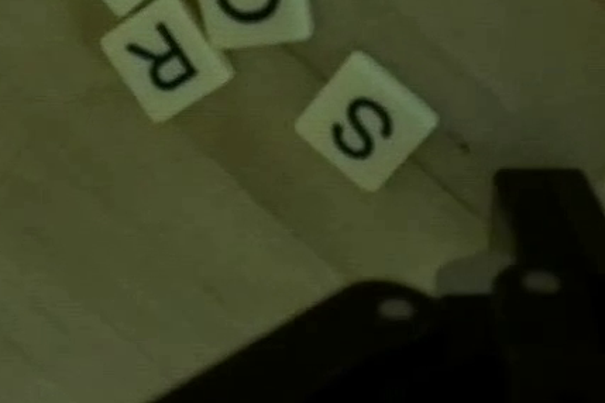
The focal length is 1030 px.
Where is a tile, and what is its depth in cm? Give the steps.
Pixel: (368, 120)
Edge pixels: (324, 87), (408, 159)
Size in the image = √((408 - 324)² + (159 - 87)²) = 111 px
True size ≈ 1.9 cm
Distance = focal length × true size / size in the image = 1030 × 1.9 / 111 = 17.6 cm
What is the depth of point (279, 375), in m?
0.107
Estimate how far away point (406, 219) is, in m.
0.186
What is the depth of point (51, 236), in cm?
21.0
